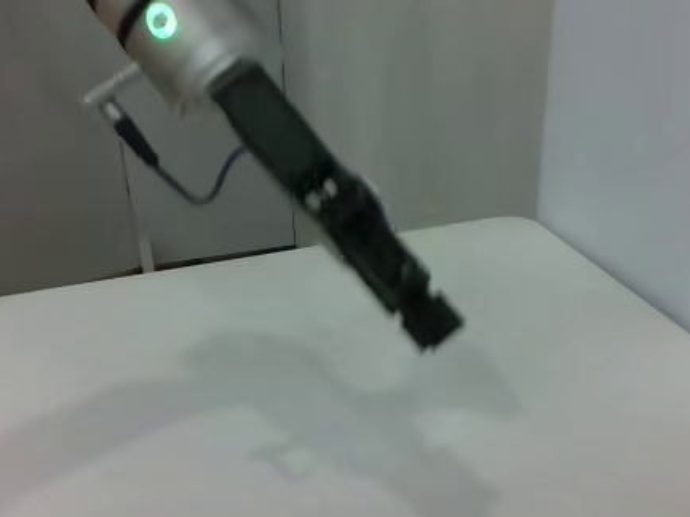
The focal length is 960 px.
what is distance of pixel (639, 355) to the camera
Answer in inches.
27.0 in
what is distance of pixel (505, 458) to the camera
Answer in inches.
22.7 in
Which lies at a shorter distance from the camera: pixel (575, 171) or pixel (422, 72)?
pixel (575, 171)
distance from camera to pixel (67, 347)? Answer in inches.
27.3 in
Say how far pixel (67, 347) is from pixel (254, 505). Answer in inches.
8.9 in
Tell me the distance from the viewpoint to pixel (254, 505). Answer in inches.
21.2 in
